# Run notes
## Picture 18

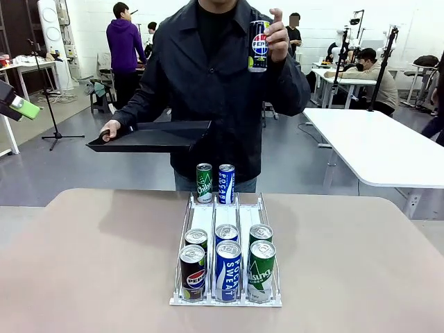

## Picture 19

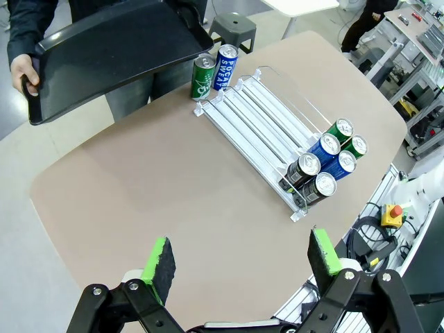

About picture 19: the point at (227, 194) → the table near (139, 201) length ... 20 cm
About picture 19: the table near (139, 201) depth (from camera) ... 53 cm
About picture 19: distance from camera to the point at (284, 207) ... 59 cm
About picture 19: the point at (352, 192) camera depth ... 65 cm
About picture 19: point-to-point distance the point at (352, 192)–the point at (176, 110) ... 53 cm
